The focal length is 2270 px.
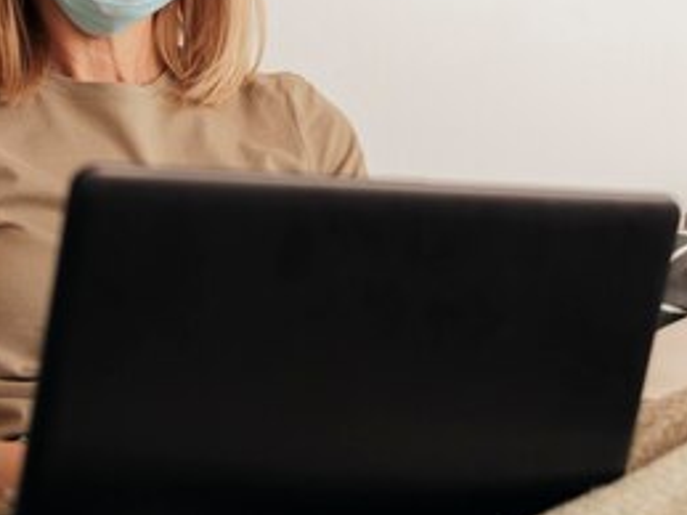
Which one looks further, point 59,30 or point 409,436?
point 59,30

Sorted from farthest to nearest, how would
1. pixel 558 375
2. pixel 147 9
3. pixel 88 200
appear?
pixel 147 9, pixel 558 375, pixel 88 200

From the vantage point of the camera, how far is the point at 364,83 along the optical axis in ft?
7.19

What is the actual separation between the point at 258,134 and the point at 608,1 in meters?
0.42

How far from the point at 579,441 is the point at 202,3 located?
874 millimetres

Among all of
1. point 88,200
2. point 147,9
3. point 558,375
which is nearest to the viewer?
point 88,200

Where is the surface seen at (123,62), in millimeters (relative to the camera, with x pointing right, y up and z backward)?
(-194, 172, -2001)

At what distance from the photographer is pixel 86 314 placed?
1.06m

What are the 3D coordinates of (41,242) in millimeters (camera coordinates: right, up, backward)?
(-247, 12, -1851)

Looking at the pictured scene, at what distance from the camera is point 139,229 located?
1050mm

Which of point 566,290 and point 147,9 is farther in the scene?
point 147,9

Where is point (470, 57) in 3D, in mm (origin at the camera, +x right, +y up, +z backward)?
(123, 194, -2203)

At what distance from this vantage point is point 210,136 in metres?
1.97

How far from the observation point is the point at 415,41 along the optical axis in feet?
7.20

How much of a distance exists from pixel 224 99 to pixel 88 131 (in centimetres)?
14

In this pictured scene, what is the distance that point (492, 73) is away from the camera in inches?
87.0

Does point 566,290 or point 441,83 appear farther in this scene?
point 441,83

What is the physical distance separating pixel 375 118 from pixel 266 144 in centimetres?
22

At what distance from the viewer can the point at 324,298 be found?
1.12 metres

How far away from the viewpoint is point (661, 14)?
7.32 ft

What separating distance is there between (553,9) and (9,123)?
589 mm

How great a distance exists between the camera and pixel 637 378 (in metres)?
1.26

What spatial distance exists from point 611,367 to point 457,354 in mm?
110
